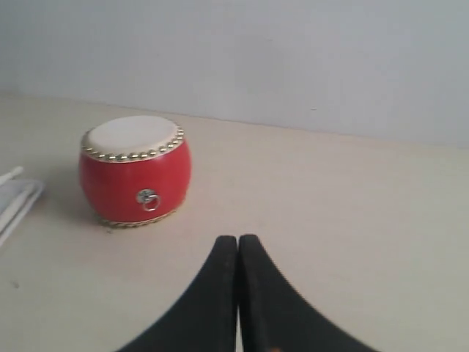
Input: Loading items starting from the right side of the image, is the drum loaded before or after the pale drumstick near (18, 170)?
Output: Before.
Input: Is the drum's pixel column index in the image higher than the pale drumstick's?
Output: Yes.
